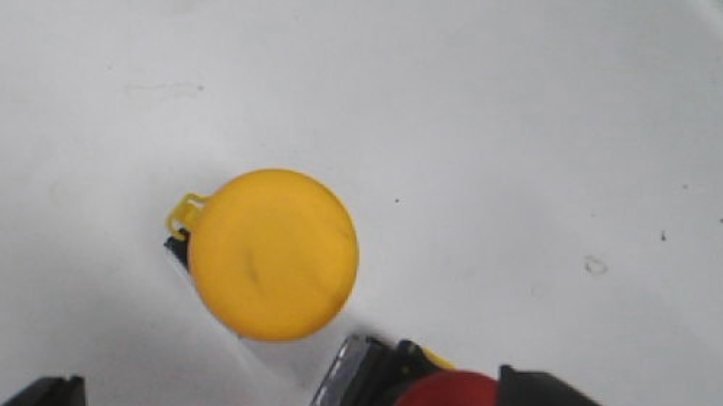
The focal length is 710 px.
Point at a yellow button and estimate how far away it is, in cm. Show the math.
Pixel: (271, 238)
Edges: (273, 170), (273, 340)
Apparent size = 340 - 170 = 170 px
Physical size ≈ 3.9 cm
Depth = focal length · physical size / apparent size = 710 · 3.9 / 170 = 16.3 cm
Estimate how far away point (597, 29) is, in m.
0.265
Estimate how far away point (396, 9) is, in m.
0.248
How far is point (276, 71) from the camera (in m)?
0.237
